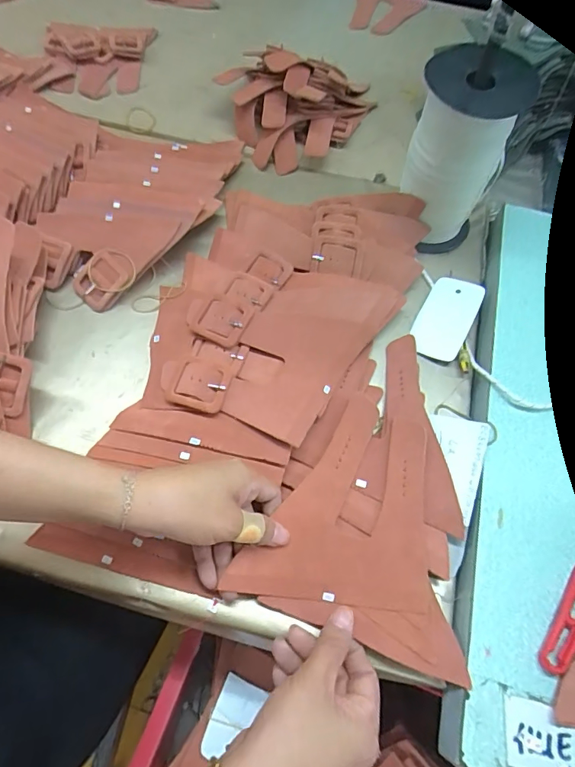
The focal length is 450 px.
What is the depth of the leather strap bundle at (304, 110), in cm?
59.2
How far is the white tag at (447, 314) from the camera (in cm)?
47.3
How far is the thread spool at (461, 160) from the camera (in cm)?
46.5
